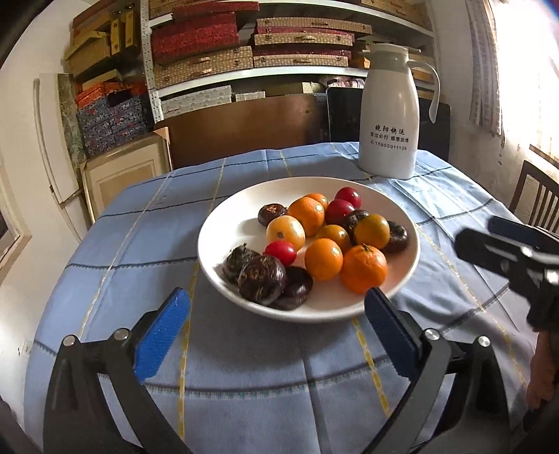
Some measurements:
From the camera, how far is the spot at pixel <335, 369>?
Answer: Roughly 14.1 centimetres from the viewpoint.
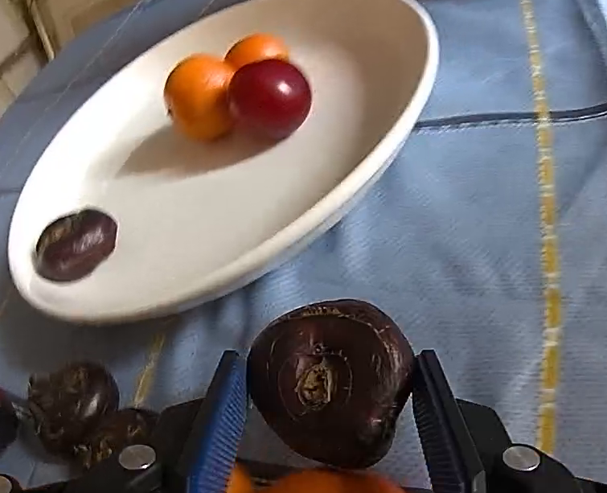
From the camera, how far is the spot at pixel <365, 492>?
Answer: Roughly 10.7 centimetres from the viewpoint.
